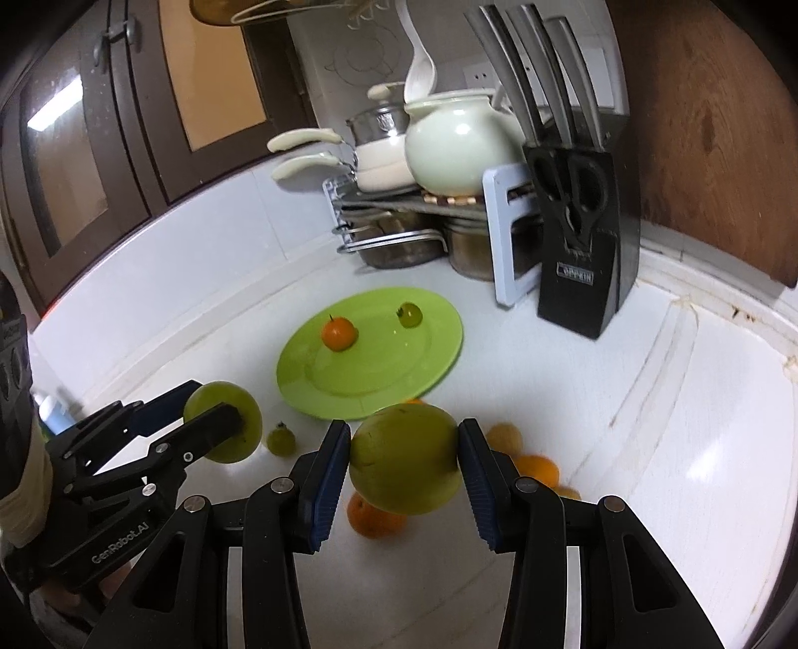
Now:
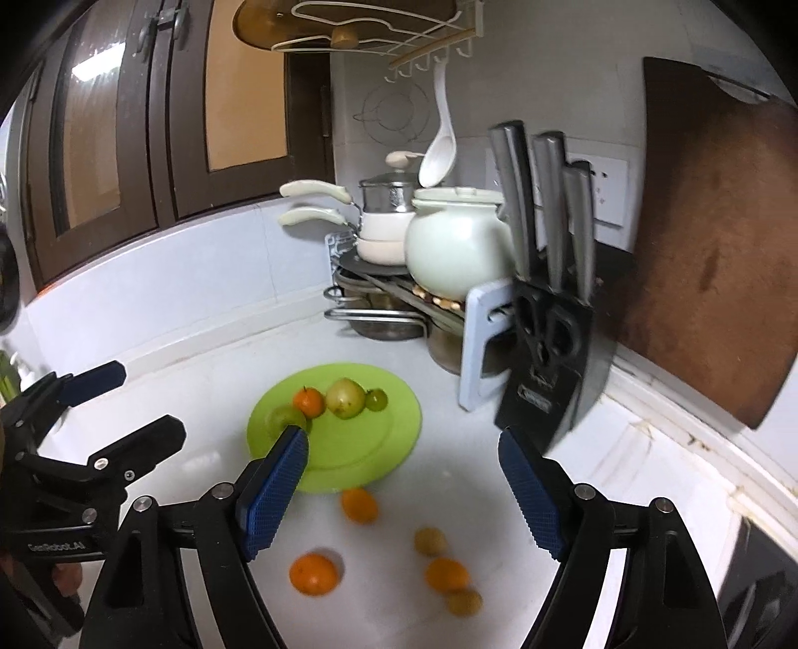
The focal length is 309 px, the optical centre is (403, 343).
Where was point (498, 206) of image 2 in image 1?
[490, 97]
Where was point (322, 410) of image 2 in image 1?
[355, 336]
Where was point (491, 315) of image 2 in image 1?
[509, 199]
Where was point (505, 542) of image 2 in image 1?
[583, 433]
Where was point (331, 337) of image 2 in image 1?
[348, 277]
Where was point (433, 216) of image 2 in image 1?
[428, 117]
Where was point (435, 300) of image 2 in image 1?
[449, 200]
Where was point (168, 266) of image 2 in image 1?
[169, 248]
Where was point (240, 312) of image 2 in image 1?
[250, 277]
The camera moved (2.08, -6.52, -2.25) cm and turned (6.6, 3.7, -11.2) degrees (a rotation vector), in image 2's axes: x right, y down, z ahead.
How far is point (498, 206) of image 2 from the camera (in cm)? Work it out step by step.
Same point in image 1: (490, 97)
Lens distortion: too large to triangulate
Estimated depth ≈ 30.6 cm
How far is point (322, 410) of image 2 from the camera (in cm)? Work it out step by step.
Same point in image 1: (355, 336)
Lens distortion: small
Without the rotation = (355, 336) rotated by (-6.6, -3.7, 11.2) degrees = (333, 360)
Shift in y = 360 − 410 = -50 px
Pixels from centre = 360 − 343 = 17 px
Depth = (focal length × move down − pixels from centre × move ahead) ÷ shift = (309 × (-6.52) − 17 × (-2.25)) ÷ (-50) = (-2014.68 − (-38.25)) ÷ (-50) = -1976.43 ÷ (-50) = 39.5 cm
